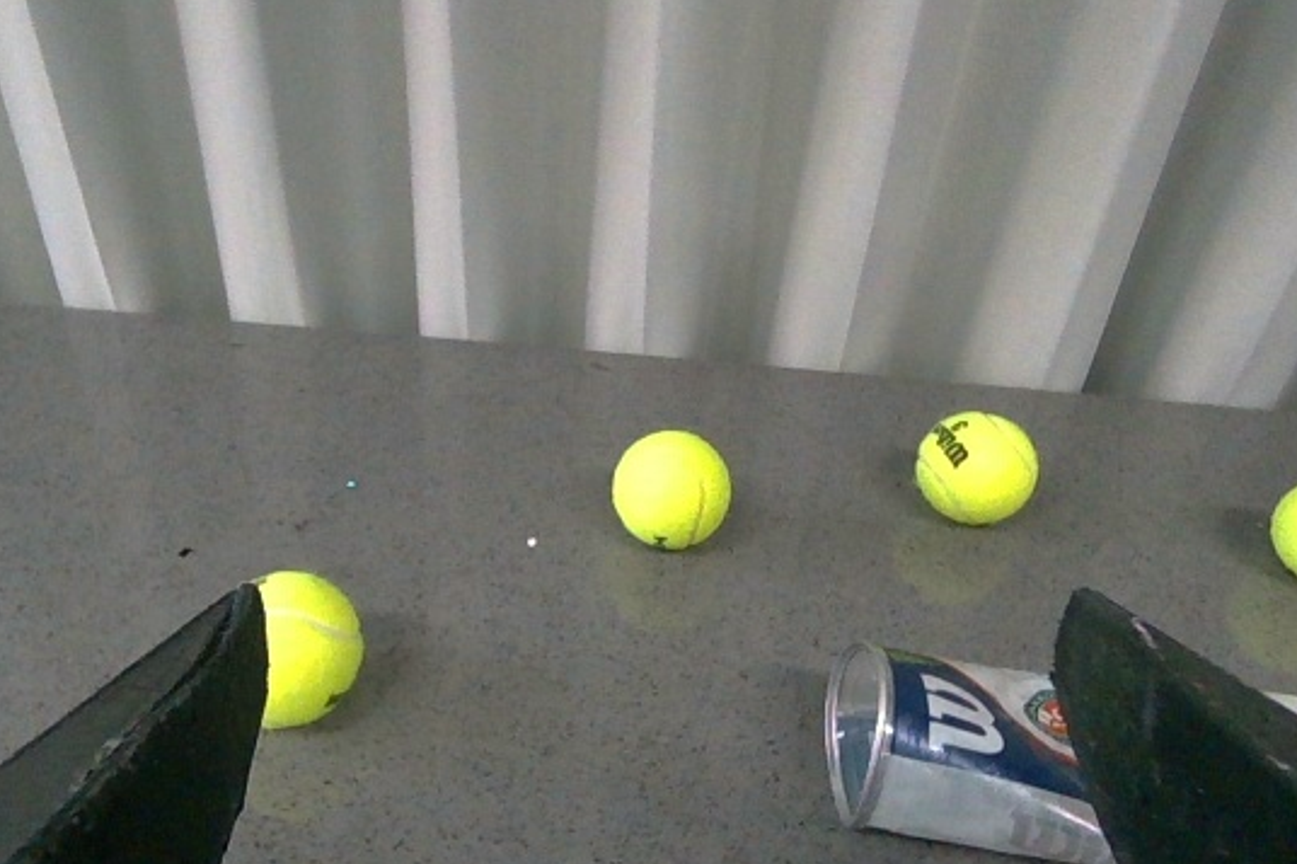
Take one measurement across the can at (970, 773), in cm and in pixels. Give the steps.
Real size ≈ 6.9 cm
Opposite edges: (959, 842), (989, 665)
Size in pixels = √((989 - 959)² + (842 - 665)²) = 180 px
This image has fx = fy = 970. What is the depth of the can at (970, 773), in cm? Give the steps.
Distance = focal length × real size / size in pixels = 970 × 6.9 / 180 = 37.2 cm
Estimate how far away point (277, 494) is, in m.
0.584
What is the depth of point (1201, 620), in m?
0.528
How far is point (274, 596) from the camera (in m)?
0.423
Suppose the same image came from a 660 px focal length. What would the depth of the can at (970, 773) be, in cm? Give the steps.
Distance = focal length × real size / size in pixels = 660 × 6.9 / 180 = 25.3 cm
